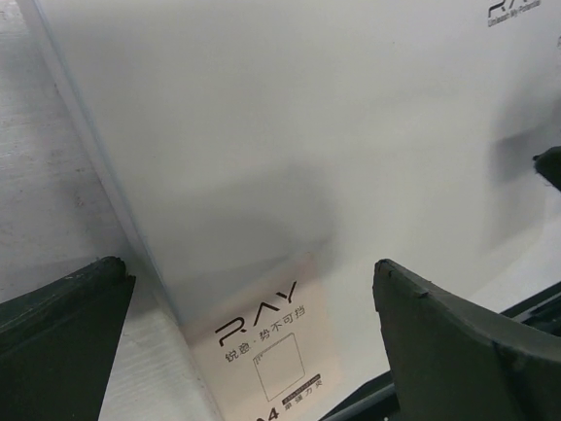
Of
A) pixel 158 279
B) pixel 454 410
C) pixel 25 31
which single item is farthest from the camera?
pixel 158 279

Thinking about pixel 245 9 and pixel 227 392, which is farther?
pixel 227 392

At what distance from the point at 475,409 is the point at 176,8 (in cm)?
12.3

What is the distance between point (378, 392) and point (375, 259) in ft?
0.370

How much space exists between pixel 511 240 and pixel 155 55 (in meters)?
0.243

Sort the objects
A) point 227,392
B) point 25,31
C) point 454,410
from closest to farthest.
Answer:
1. point 454,410
2. point 25,31
3. point 227,392

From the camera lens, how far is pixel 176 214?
5.33 inches

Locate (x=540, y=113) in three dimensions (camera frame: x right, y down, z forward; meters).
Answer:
(0.145, -0.054, 0.241)

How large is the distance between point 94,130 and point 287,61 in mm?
67

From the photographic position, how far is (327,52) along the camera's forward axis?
0.500 ft

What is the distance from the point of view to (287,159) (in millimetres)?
154

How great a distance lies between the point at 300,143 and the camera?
0.155m

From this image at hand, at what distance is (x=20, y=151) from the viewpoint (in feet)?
0.397

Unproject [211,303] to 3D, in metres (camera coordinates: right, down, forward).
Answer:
(-0.026, 0.034, 0.153)

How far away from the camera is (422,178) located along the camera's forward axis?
0.201m

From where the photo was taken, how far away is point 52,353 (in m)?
0.094

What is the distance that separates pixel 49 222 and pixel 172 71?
0.062 m

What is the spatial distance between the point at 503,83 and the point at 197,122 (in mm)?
163

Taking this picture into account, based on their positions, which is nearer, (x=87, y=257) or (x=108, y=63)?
(x=108, y=63)

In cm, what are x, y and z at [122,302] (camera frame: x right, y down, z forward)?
(-5.4, 3.1, 14.0)

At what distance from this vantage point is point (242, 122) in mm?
139

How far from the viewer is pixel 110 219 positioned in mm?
141
